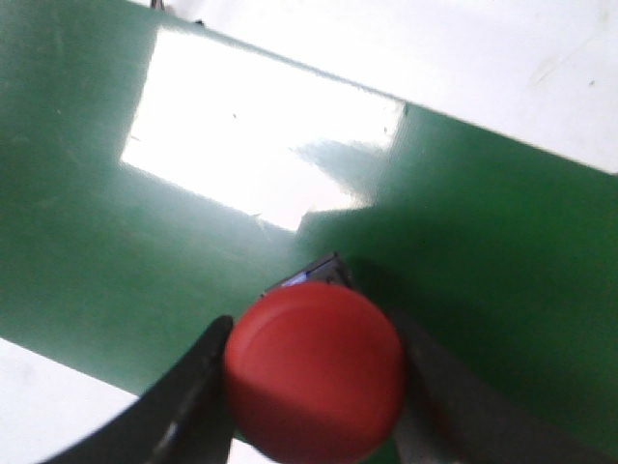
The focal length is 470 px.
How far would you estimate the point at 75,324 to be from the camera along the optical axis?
194mm

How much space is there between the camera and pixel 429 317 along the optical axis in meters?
0.18

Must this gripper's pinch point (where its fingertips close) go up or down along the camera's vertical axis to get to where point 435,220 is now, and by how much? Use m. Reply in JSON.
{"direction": "up", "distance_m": 0.032}

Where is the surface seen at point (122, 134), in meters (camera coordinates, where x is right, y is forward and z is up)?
(-0.077, 0.193, 0.035)

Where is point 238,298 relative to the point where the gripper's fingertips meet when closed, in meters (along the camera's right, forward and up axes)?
(-0.030, 0.070, 0.002)

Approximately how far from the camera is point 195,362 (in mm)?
87

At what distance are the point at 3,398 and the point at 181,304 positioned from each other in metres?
0.16

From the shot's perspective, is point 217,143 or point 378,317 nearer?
point 378,317

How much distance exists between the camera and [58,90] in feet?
0.64

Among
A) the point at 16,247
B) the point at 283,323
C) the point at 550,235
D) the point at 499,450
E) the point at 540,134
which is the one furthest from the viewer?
the point at 540,134

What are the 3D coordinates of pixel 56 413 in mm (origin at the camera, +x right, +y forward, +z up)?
(-144, 268, -107)

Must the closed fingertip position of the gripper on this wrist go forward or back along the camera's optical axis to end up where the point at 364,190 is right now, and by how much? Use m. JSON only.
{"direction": "forward", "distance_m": 0.066}

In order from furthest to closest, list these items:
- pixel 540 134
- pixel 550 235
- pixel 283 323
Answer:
pixel 540 134, pixel 550 235, pixel 283 323

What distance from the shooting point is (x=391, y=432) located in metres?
0.07

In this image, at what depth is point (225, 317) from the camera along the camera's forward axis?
109mm

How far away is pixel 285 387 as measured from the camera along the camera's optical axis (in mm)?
85

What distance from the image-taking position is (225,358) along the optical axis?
0.09 meters

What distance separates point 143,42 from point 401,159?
0.373 feet

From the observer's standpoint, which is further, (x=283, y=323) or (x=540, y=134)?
(x=540, y=134)

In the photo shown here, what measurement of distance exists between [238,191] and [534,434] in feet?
0.47

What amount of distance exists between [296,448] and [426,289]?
108 mm

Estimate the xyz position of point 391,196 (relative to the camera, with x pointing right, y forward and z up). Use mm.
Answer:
(30, 182, 10)

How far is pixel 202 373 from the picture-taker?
0.08 m

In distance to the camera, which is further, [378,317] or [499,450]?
[378,317]

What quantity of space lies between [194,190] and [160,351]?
0.07 m

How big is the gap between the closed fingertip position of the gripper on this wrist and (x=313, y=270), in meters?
0.03
